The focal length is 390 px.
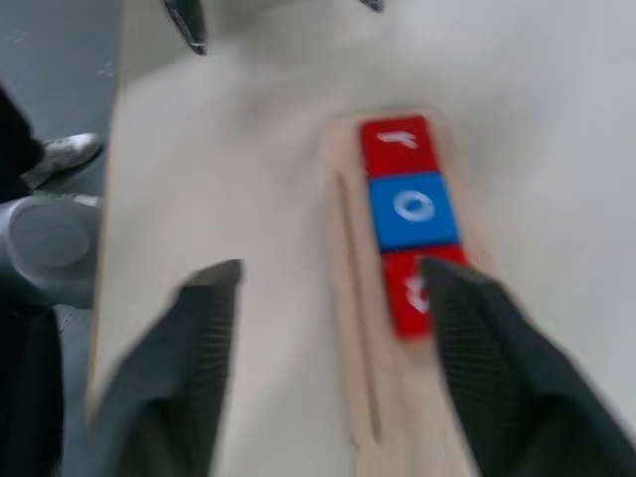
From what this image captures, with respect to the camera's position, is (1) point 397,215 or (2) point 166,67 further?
(2) point 166,67

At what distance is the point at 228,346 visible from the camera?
3.40 inches

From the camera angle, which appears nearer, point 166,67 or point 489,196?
point 489,196

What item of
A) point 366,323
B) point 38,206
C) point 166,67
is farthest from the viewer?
point 38,206

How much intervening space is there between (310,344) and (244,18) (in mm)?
197

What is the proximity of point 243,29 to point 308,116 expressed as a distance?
0.083m

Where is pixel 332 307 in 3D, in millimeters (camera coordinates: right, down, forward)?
(8, 26, 149)

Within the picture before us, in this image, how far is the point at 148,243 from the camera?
0.571ft

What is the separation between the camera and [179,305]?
74 mm

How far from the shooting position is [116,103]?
214mm

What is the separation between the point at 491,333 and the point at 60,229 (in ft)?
1.241

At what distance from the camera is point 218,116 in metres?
0.201

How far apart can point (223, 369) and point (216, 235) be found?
0.096m

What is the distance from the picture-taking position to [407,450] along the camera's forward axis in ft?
0.412

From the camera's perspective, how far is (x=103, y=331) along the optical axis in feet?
0.526

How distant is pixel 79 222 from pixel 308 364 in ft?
1.006

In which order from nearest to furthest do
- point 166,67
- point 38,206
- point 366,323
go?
point 366,323
point 166,67
point 38,206

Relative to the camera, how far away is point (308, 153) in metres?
0.183

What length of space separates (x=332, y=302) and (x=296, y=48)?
148 millimetres

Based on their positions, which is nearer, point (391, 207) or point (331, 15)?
point (391, 207)

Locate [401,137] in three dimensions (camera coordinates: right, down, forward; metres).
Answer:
(0.039, -0.044, 0.172)

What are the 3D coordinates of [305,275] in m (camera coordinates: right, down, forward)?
(-0.003, 0.015, 0.156)

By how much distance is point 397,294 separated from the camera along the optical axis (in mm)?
143
